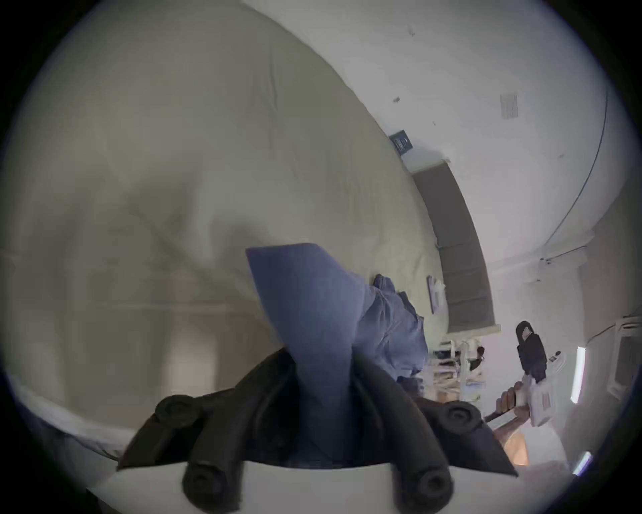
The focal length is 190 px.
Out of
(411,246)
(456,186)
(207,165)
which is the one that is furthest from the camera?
(456,186)

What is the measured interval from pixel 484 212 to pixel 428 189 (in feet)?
4.237

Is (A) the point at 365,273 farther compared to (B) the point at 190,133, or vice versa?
(A) the point at 365,273

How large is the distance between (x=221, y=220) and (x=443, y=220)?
4.031 feet

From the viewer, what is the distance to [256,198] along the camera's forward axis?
0.166 meters

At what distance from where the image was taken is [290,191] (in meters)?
0.205

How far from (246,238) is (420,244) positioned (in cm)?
75.0

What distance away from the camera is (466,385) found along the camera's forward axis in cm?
68.6

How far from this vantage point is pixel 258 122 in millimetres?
183

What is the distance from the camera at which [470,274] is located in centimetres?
83.4

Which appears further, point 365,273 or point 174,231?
point 365,273

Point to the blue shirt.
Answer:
(313, 296)

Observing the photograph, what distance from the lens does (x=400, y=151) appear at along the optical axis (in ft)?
3.741

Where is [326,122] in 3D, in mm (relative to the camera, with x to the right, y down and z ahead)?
(10, -279, 328)

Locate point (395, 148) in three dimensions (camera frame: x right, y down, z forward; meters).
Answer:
(0.498, -0.738, 1.081)

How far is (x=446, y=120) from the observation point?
0.833 m

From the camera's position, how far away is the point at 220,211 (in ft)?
0.445

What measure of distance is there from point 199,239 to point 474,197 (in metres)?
2.223
